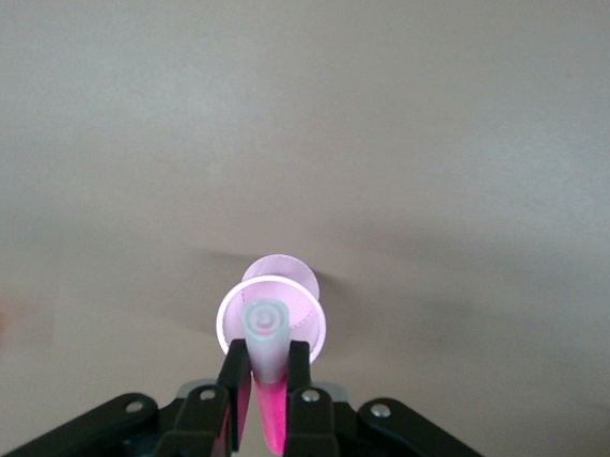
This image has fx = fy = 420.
Input: So how far is the spot at (x=178, y=74) from the spot at (x=359, y=116)?
(A) 18.3 cm
(B) 39.1 cm
Output: A
Input: How much distance lies between the spot at (x=283, y=112) and the spot at (x=144, y=271), point to point?
(A) 46.0 cm
(B) 5.1 cm
(C) 22.1 cm
(D) 10.6 cm
Output: C
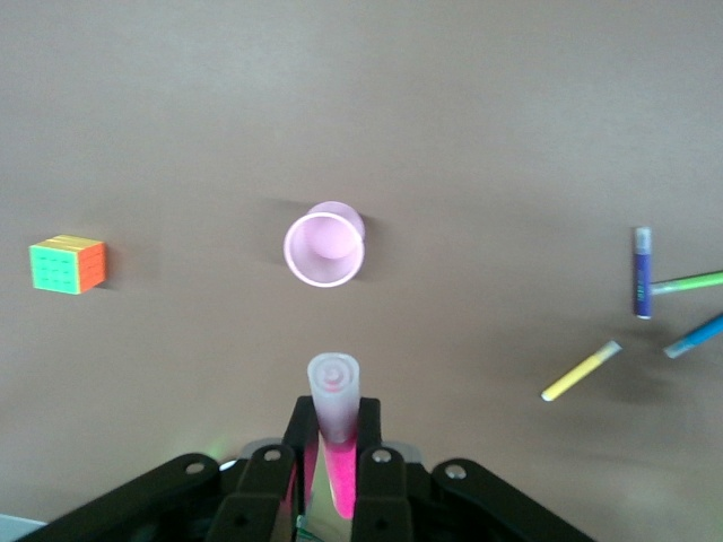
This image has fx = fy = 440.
Input: So how far is the spot at (x=198, y=330) from the spot at (x=415, y=298)?
(A) 48.7 cm
(B) 22.0 cm
(C) 32.7 cm
Output: C
Input: How much distance lies between the spot at (x=270, y=413) and the spot at (x=67, y=367), point to point?
(A) 99.8 cm
(B) 33.1 cm
(C) 57.4 cm
Output: B
